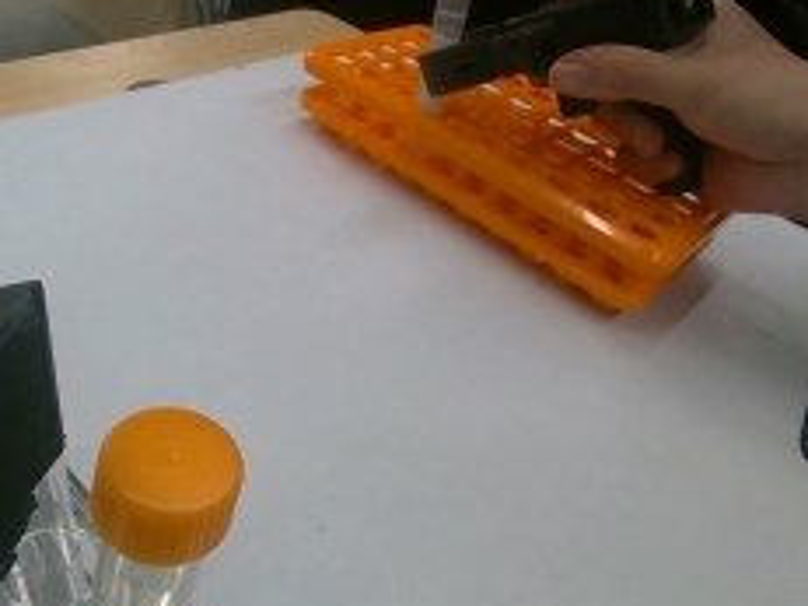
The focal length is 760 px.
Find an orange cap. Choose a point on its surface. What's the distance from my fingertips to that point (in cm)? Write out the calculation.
Where the fingertips would meet: at (418, 337), depth: about 11.2 cm
Orange cap: at (166, 478), depth: about 10.3 cm
Ahead = object depth - fingertip depth = 10.3 - 11.2 = -0.9 cm
Right of the fingertips: about -3.5 cm
Down from the fingertips: about 1.9 cm
Straight-line distance = sqrt(ahead^2 + right^2 + down^2) = sqrt((-0.9)^2 + (-3.5)^2 + 1.9^2) = 4.1 cm
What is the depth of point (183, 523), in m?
0.101
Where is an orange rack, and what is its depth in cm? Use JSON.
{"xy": [515, 162], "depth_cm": 39.5}
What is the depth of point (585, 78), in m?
0.344
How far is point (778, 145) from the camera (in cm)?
33.9
